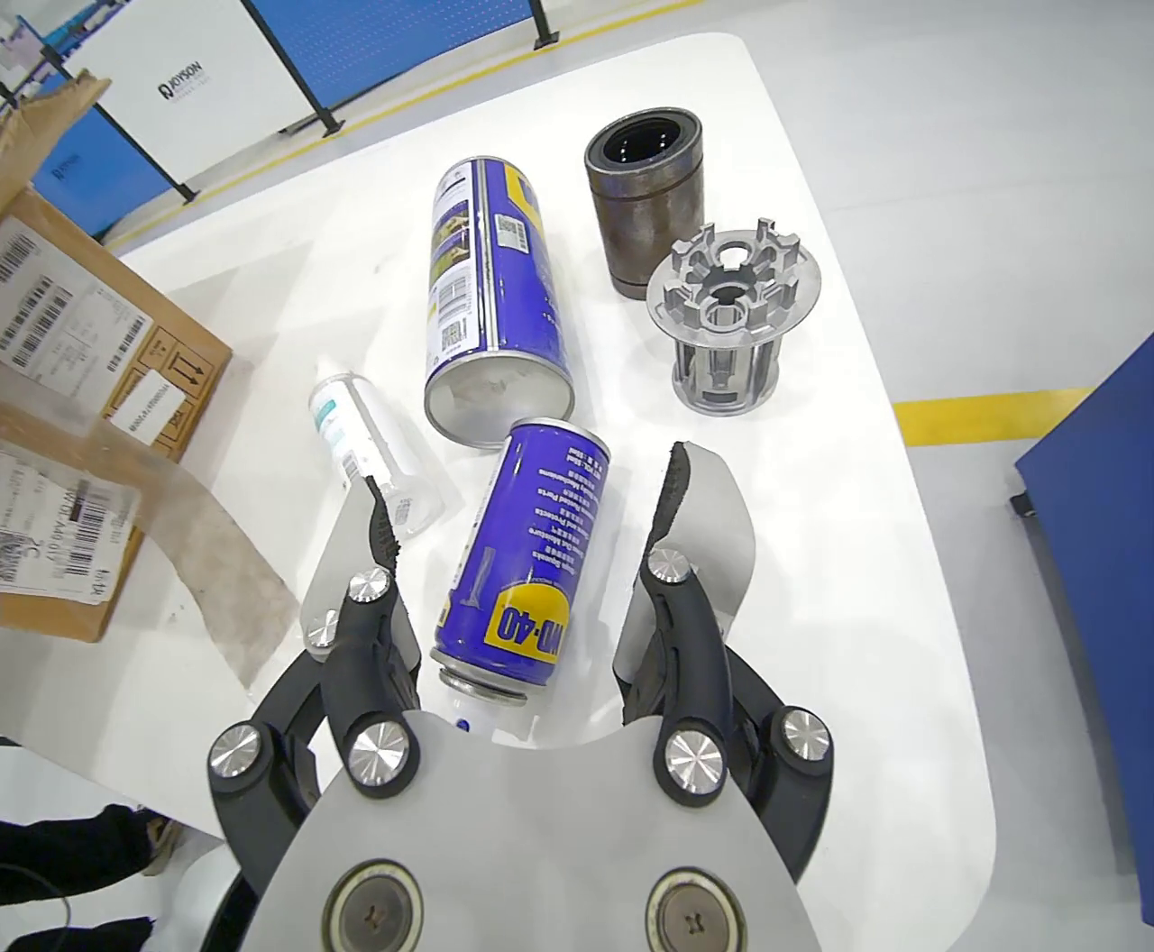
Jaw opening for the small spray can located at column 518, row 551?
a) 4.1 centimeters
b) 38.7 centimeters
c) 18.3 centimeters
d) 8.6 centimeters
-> a)
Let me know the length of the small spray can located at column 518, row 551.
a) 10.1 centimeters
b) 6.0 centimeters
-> a)
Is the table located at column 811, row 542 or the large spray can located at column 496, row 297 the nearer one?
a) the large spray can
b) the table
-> b)
